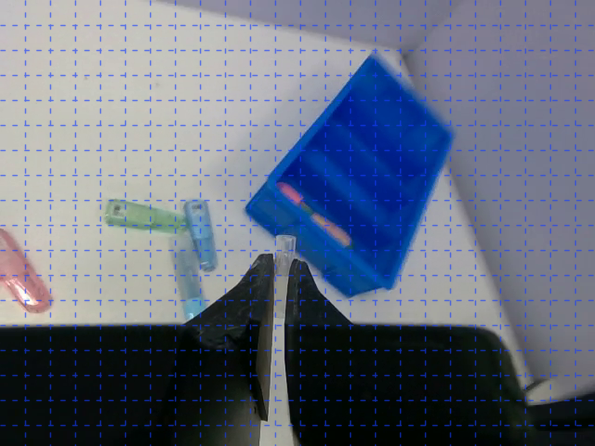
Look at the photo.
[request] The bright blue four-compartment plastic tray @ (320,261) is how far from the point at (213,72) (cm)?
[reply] 31.0
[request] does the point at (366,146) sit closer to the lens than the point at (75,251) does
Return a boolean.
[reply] false
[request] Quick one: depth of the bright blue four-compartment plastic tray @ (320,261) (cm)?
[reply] 46.0
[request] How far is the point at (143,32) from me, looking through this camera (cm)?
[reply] 48.5
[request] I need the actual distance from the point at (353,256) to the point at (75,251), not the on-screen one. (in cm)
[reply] 29.3
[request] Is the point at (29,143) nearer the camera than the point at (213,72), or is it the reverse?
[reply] point at (29,143)
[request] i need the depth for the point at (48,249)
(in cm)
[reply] 34.9
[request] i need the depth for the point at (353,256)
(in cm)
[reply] 42.5
